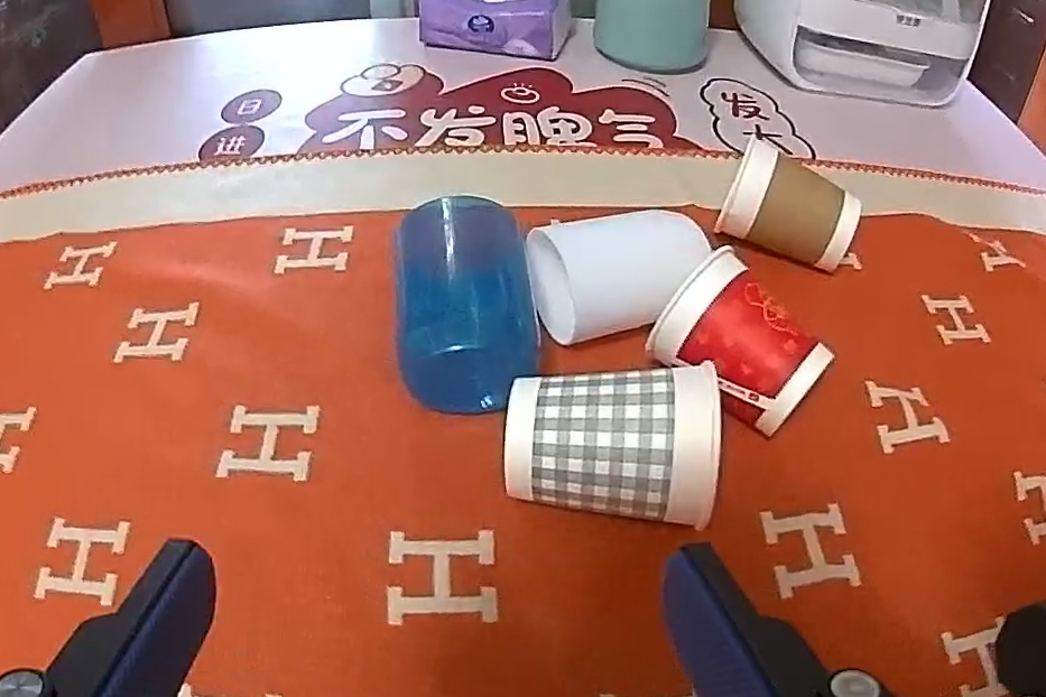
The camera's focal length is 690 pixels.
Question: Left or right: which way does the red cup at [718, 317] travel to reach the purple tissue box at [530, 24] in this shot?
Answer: left

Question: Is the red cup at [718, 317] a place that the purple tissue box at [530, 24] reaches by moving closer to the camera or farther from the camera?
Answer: closer

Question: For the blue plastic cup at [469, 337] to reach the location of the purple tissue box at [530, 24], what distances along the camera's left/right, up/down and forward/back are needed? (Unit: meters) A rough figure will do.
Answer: 0.07 to the right; 0.31 up; 0.29 forward

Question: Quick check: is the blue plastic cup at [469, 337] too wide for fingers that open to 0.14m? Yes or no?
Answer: No

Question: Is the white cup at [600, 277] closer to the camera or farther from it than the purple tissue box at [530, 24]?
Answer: closer

